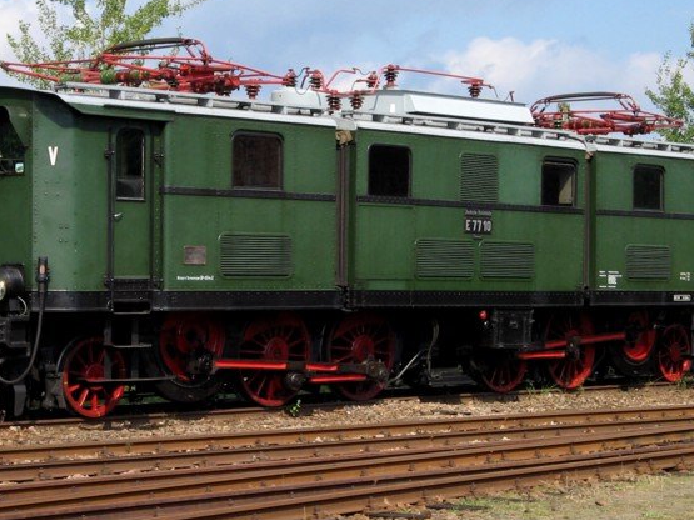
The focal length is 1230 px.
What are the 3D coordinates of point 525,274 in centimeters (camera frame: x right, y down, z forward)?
(256, 21, 1760)

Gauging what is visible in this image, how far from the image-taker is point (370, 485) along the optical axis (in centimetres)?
1050

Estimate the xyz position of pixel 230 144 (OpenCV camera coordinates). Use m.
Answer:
(-1.39, -1.38, 14.62)

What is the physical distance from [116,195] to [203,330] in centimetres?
206

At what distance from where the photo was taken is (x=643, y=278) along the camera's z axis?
1898 centimetres

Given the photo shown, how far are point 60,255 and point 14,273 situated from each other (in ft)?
1.74

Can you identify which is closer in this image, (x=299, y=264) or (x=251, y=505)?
(x=251, y=505)

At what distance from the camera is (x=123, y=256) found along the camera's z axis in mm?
13907

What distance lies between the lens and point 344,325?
16240mm

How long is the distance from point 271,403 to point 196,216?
8.93 feet

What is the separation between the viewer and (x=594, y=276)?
1833cm

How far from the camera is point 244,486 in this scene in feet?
34.1

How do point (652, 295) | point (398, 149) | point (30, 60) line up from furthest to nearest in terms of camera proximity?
point (30, 60) > point (652, 295) > point (398, 149)

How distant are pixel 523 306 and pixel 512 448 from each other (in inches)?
210

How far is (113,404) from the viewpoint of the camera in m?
14.4

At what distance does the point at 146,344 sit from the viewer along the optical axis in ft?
46.2

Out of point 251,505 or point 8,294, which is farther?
point 8,294

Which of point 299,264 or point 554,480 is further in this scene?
point 299,264

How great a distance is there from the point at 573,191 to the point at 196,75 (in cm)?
609

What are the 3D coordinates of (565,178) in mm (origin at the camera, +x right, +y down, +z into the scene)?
(3231, -1209, 18159)

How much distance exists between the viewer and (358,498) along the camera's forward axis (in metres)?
9.79

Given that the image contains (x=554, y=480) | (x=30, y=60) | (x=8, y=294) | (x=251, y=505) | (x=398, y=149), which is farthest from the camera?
(x=30, y=60)

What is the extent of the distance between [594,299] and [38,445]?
926 centimetres
